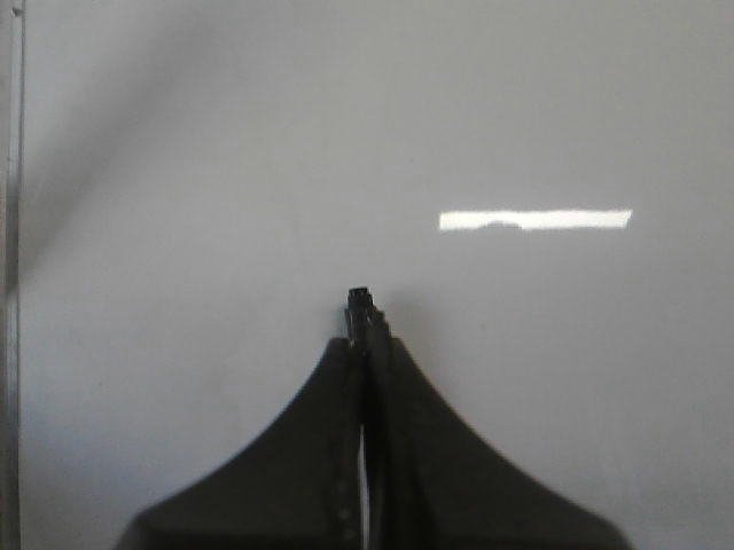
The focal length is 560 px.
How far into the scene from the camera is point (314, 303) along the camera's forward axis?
1.271 ft

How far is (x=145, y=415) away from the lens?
39.1cm

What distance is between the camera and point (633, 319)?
37.4cm

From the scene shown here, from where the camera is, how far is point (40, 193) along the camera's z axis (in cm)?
40.2

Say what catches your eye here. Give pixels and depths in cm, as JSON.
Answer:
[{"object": "strip", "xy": [13, 230], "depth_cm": 40.1}]

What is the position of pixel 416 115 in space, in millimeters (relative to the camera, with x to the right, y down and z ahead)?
(34, -93, 390)

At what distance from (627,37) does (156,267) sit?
35.9cm

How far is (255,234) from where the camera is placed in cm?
39.2

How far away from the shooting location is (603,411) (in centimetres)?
37.4

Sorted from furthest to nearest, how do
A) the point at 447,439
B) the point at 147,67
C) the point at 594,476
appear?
the point at 147,67
the point at 594,476
the point at 447,439

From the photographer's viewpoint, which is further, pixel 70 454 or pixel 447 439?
pixel 70 454

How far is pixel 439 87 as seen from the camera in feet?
1.279

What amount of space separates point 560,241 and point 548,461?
5.76 inches

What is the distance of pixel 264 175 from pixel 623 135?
0.245m

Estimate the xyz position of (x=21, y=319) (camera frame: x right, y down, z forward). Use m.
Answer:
(-0.243, 0.049, 0.397)

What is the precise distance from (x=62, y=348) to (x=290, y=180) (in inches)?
7.78

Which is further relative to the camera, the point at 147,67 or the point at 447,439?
the point at 147,67

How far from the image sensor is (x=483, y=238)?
1.257 feet
